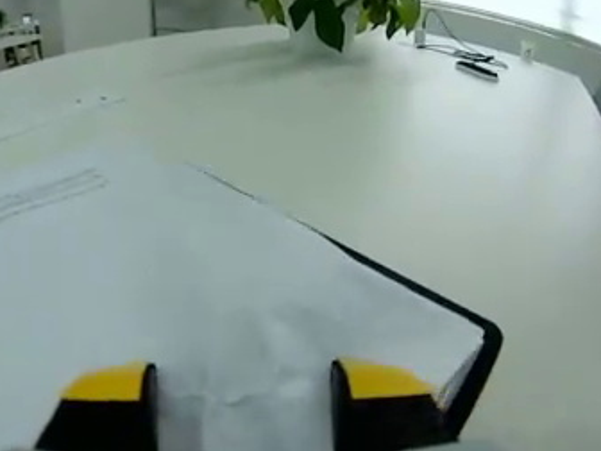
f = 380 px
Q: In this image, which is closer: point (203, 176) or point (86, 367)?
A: The closer one is point (86, 367).
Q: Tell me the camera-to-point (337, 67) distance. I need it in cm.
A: Roughly 60.6 centimeters.
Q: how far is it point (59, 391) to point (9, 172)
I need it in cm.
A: It comes to 23.2 centimeters.
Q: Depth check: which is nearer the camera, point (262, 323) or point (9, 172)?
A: point (262, 323)
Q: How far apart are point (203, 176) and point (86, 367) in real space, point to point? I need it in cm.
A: Best guess: 14.9 centimeters.
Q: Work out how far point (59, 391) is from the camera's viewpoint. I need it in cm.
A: Looks like 10.1 centimeters.
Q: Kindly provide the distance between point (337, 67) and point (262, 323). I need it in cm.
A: About 56.6 centimeters.
